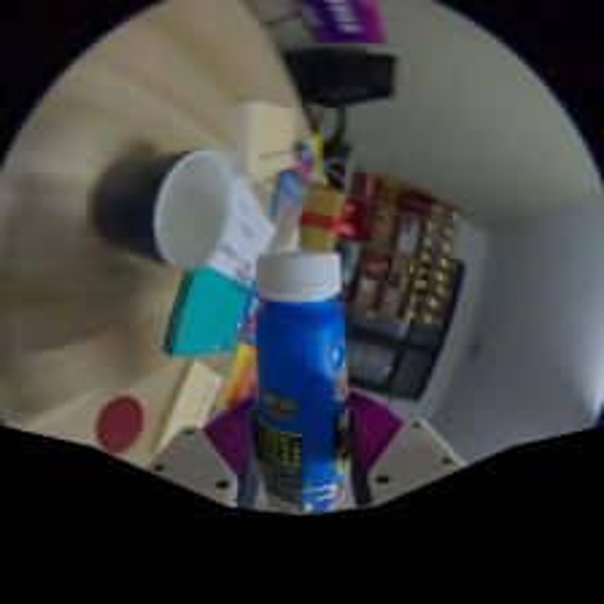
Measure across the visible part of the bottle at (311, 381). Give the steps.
True size ≈ 4.4 cm
Edge pixels: (257, 381), (346, 381)
Size in pixels = 346 − 257 = 89 px
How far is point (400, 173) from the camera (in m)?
2.49
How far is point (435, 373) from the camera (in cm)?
326.2
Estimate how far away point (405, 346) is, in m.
3.30
